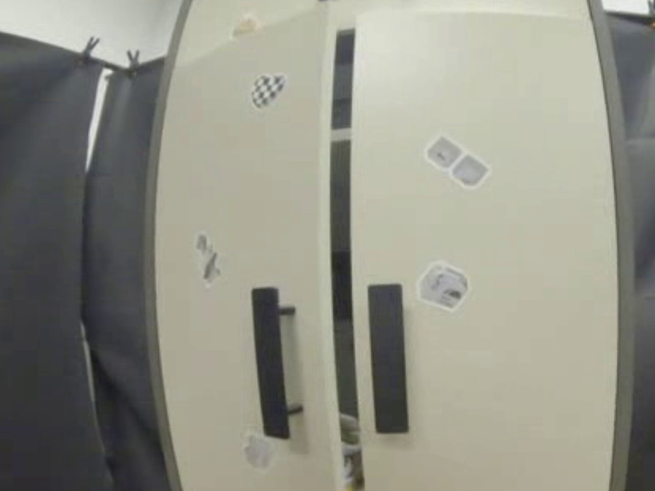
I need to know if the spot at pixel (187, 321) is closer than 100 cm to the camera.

yes

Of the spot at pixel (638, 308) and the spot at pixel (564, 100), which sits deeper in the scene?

the spot at pixel (638, 308)

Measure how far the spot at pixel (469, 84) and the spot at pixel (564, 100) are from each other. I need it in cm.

9 cm

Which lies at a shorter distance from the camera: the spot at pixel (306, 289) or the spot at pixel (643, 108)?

the spot at pixel (306, 289)

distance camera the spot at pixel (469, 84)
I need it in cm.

45 cm

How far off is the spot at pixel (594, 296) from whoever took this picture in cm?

41 cm

